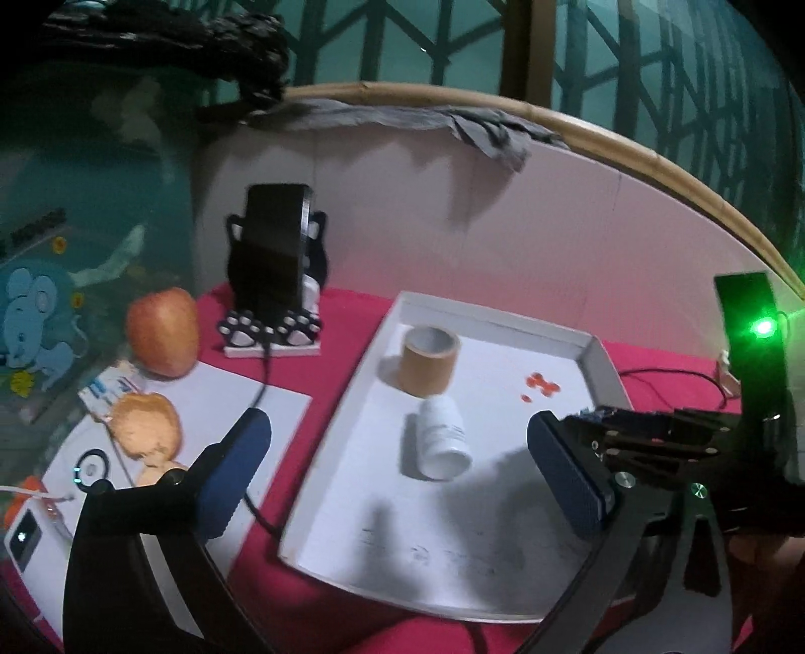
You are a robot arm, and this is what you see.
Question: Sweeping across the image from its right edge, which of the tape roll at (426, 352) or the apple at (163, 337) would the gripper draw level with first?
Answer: the tape roll

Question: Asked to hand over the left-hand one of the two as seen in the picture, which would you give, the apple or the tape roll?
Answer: the apple

